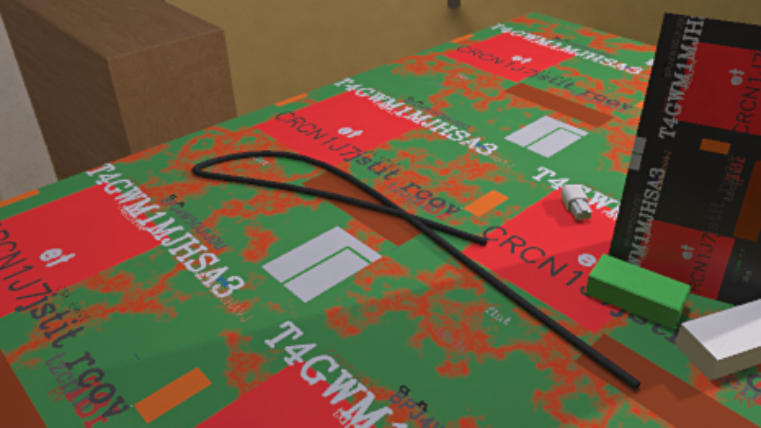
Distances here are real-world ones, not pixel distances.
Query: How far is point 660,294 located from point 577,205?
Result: 115 millimeters
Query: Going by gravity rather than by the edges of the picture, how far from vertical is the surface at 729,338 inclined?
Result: 90°
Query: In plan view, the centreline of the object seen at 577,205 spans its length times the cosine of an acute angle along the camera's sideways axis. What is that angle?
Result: 86°
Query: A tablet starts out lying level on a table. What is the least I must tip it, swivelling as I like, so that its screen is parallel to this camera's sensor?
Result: 55°
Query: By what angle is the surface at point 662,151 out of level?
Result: 77°
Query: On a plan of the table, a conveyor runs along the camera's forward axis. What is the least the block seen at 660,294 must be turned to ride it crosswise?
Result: 36°
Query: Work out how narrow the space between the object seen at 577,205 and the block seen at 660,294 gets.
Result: 58 millimeters
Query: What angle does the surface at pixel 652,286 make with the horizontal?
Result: 0°
